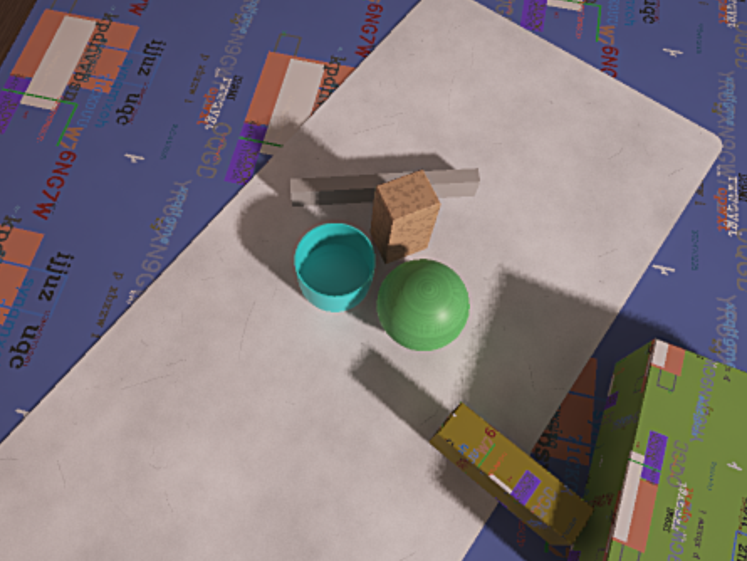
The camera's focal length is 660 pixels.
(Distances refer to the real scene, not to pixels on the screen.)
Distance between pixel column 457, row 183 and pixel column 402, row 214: 7.9 centimetres
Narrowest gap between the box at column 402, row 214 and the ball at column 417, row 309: 1.4 centimetres
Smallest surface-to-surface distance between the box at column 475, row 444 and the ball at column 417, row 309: 3.5 centimetres
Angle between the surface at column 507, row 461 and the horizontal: 0°
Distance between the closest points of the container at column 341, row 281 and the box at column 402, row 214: 0.9 centimetres
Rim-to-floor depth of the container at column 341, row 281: 2.8 centimetres
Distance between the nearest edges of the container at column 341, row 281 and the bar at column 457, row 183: 3.0 centimetres
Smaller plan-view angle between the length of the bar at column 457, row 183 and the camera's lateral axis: 5°
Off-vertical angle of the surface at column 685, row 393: 90°
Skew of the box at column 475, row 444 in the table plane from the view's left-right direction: 39°
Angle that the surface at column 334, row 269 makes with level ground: 0°
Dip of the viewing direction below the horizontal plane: 69°
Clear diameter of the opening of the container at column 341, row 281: 4.8 centimetres
